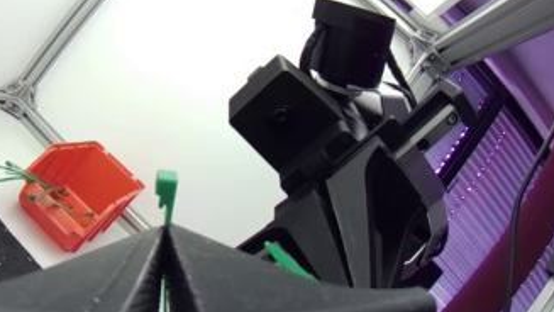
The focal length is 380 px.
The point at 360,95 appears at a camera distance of 27.1 cm.
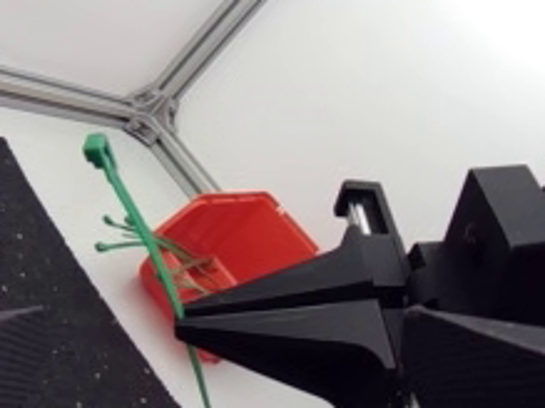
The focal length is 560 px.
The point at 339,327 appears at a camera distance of 20.2 cm.
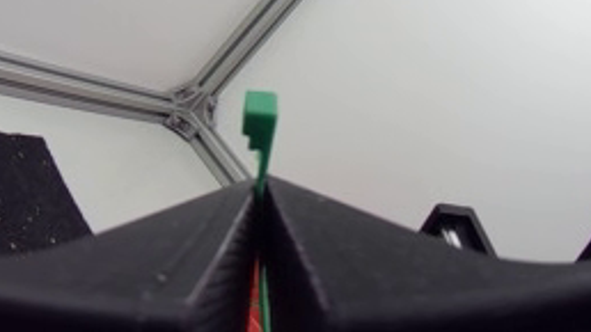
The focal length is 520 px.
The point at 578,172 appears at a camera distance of 67.7 cm.
